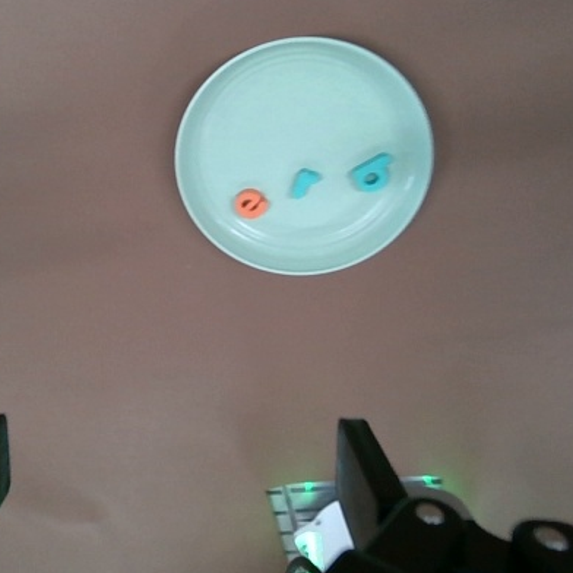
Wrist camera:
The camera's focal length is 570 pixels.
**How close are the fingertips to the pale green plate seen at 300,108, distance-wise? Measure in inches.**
about 12.8 inches

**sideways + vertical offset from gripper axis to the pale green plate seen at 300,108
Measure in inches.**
3.1 inches right, then 4.6 inches up

